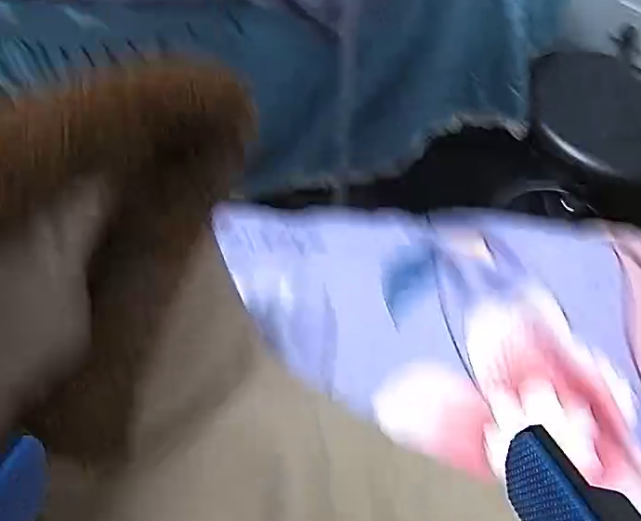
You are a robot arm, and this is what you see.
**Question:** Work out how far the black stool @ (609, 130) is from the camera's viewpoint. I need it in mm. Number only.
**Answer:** 785

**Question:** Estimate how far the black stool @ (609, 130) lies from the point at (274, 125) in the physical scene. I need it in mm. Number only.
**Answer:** 509

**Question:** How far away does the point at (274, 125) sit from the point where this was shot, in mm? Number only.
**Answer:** 806

